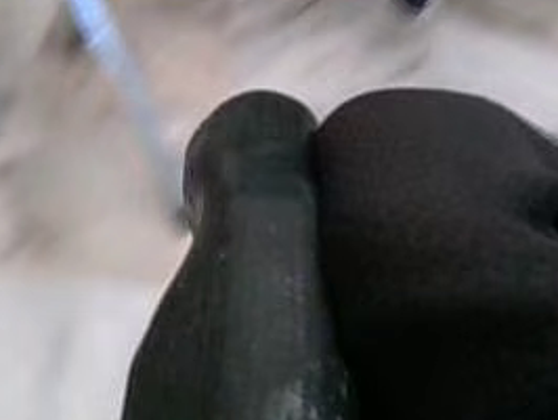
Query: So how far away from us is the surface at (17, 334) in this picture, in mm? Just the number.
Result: 992
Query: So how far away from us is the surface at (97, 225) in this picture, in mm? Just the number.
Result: 1086
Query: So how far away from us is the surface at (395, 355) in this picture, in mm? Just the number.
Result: 64
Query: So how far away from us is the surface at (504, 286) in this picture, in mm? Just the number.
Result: 62
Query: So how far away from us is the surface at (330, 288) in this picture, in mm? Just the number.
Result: 70
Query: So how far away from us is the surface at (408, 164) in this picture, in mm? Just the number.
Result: 79
